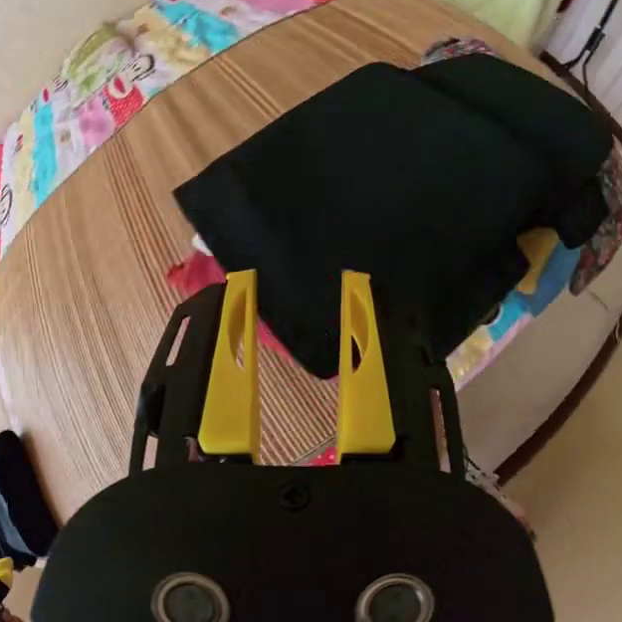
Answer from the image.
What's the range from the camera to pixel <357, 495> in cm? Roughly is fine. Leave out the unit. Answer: 5
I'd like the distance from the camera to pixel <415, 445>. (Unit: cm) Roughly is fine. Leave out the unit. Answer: 6
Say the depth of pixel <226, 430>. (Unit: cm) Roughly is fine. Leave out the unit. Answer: 6
